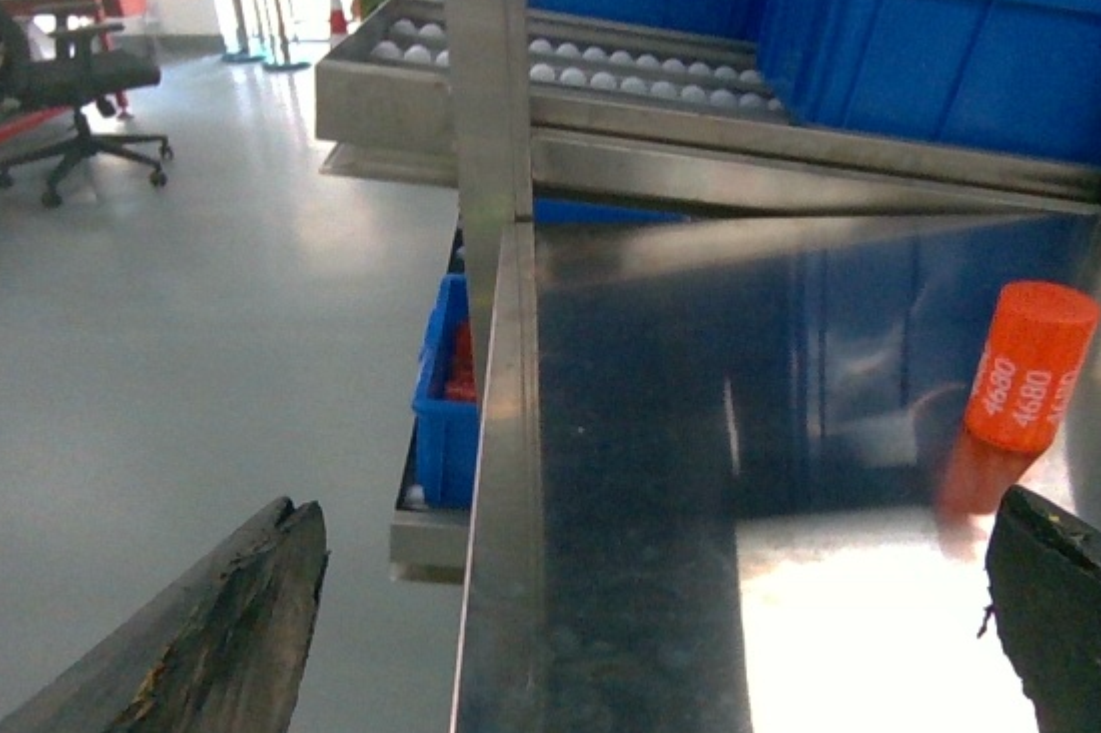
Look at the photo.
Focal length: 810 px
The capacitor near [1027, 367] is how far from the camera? About 41.4 centimeters.
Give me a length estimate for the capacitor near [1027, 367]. About 9.5 centimeters.
